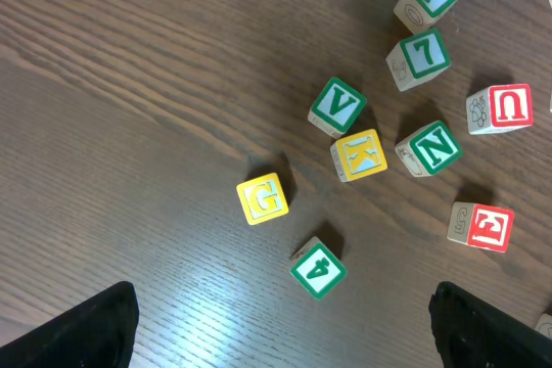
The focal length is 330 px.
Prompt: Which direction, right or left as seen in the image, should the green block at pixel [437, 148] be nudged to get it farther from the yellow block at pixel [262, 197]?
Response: right

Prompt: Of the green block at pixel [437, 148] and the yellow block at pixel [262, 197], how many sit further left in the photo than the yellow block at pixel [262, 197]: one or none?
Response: none

